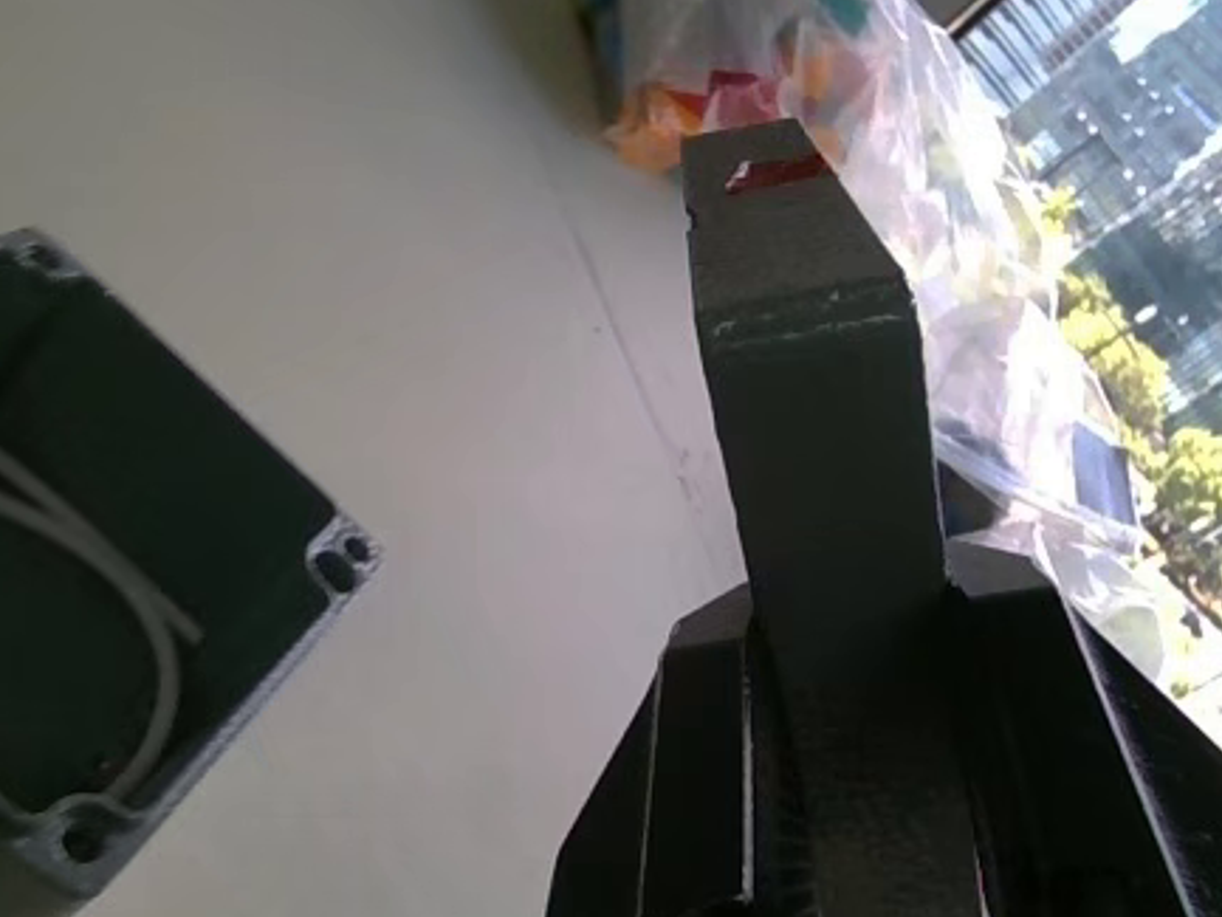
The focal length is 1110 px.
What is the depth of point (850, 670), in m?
0.085
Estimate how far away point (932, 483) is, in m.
0.081
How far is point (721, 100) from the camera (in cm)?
49.9
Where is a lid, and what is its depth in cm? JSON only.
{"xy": [833, 602], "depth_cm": 8.3}
